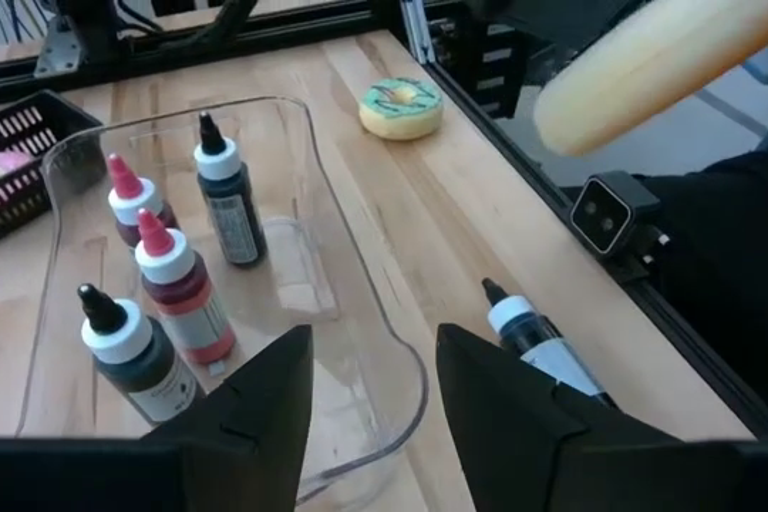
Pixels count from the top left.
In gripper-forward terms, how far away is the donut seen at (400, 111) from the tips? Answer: 36.0 centimeters more.
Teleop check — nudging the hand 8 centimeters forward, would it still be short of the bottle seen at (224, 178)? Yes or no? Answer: yes
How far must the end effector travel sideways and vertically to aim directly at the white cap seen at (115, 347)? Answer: The move is 11.0 centimeters to the left and 5.2 centimeters down.
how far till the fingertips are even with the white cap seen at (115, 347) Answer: 8.3 centimeters from the fingertips.
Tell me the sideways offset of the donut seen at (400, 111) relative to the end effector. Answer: About 4.8 centimeters to the right, I think.
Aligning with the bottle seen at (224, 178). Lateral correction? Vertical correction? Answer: Just 8.3 centimeters to the left and 0.4 centimeters up.
